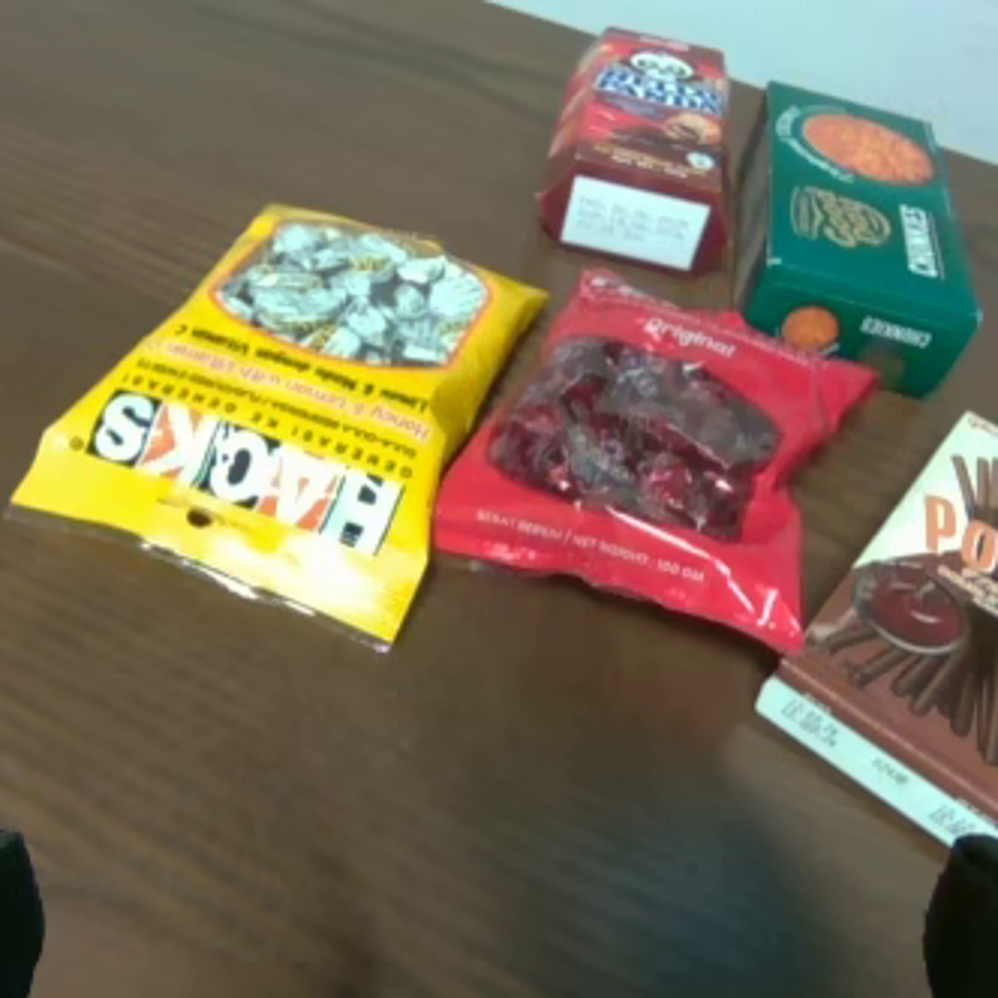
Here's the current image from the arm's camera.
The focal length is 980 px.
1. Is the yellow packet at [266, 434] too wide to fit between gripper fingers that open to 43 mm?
Yes
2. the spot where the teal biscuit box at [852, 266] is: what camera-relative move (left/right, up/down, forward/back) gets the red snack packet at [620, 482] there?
Right: 94 mm / up: 82 mm / forward: 74 mm
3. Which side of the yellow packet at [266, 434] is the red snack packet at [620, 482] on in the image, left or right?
Right
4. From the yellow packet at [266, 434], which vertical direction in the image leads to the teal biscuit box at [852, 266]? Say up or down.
Up
